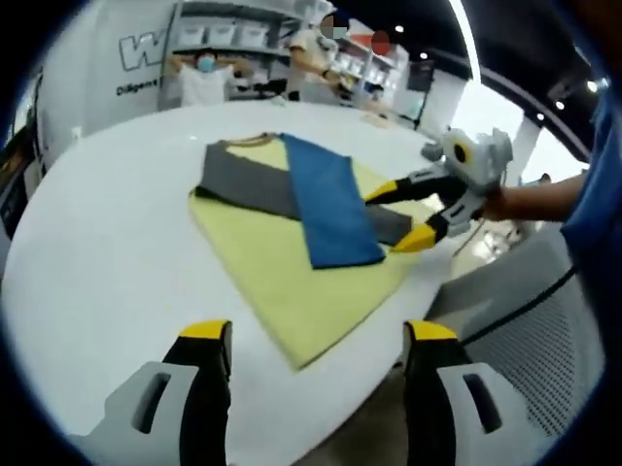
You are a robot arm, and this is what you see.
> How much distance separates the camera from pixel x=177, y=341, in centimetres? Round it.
Around 7 centimetres.
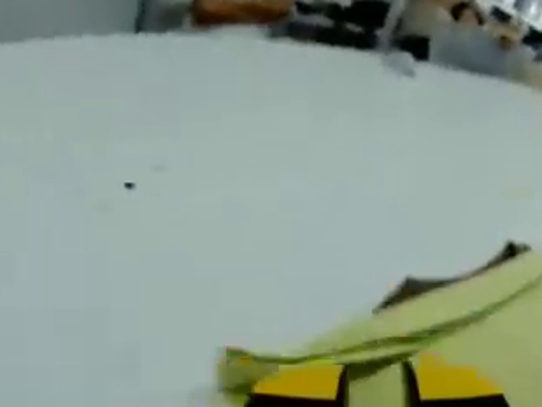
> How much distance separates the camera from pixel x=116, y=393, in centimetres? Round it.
Around 15 centimetres.
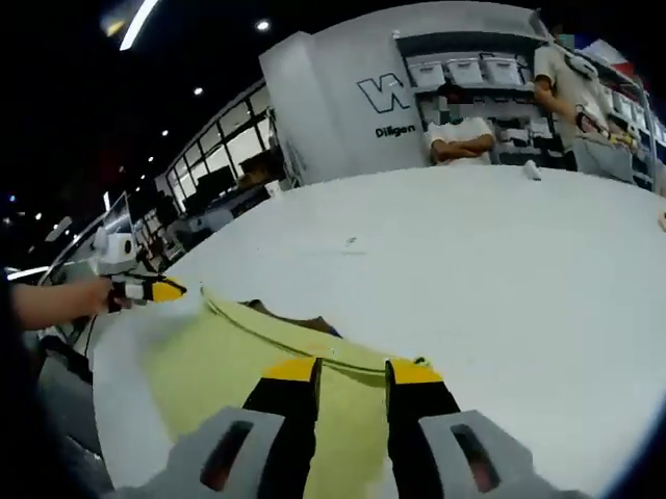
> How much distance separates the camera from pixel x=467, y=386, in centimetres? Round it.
Around 13 centimetres.
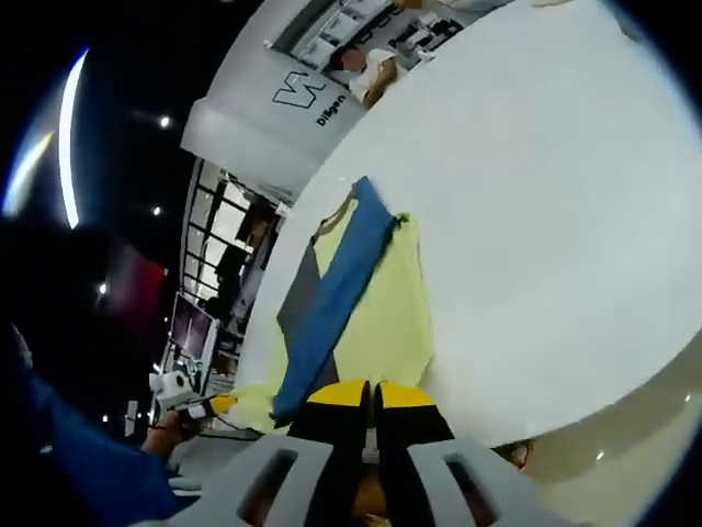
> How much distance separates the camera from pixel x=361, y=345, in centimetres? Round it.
Around 23 centimetres.
